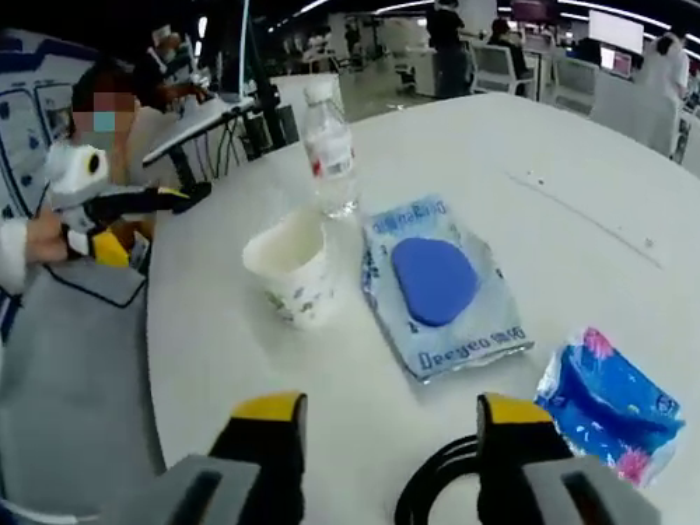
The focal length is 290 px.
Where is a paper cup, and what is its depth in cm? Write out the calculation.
Pixel: (286, 261)
Endpoints: (274, 227), (330, 313)
Span in pixels = √((330 - 274)² + (313 - 227)²) = 103 px
Real span ≈ 9.3 cm
Depth = focal length · real span / span in pixels = 290 · 9.3 / 103 = 26.2 cm
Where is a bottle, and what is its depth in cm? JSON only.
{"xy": [326, 132], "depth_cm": 30.3}
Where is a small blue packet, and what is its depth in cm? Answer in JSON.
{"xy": [485, 333], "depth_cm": 22.9}
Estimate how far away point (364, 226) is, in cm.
34.4
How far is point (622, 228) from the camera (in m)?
0.317
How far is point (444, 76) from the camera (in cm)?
303.1
